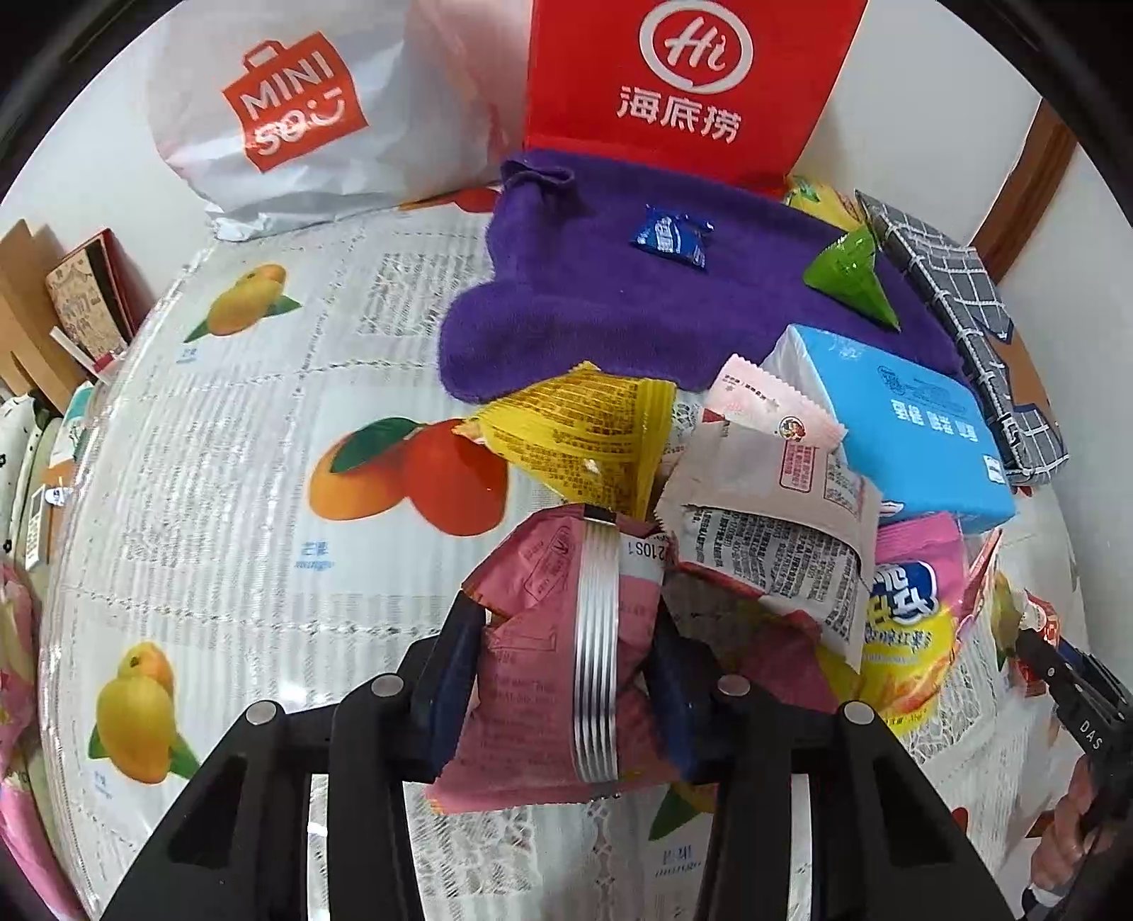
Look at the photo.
Q1. In the camera view, which way is the yellow packet @ 587,440 from the white printed packet @ 779,532: left or right?
A: left
B: right
A1. A

Q2. In comparison with the yellow packet @ 587,440, is the green triangular packet @ 850,273 positioned left or right in the photo?
A: left
B: right
A2. B

Q3. Left or right: which way does the pink snack bag @ 559,651 travel to reach the white printed packet @ 779,532 in this shot?
A: right
B: left
A3. A

Q4. From the camera's point of view, does the small blue candy need to move closer or farther to get to the yellow packet @ 587,440?
A: farther
B: closer
A4. B

Q5. Image-space vertical direction needed to move the pink snack bag @ 559,651 onto the blue tissue pack: up or down?
A: up
B: down
A5. A

